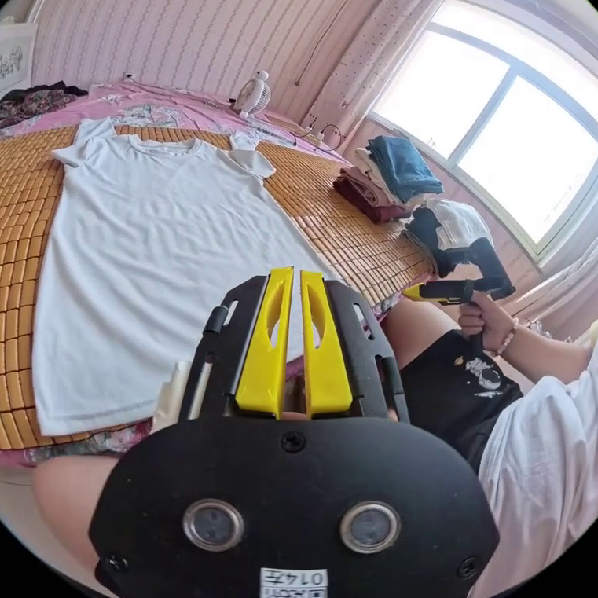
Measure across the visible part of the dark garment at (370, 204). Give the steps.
Physical size ≈ 32.9 cm
Edges: (333, 185), (395, 218)
Size in the image = √((395 - 333)² + (218 - 185)²) = 70 px
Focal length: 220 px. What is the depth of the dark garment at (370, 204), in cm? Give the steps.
Depth = focal length · physical size / size in the image = 220 · 32.9 / 70 = 103.4 cm
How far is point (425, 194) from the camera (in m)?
0.90
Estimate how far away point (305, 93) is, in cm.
214.2
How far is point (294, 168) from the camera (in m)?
0.95
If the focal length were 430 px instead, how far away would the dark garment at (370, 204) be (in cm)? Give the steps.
Depth = focal length · physical size / size in the image = 430 · 32.9 / 70 = 202.1 cm
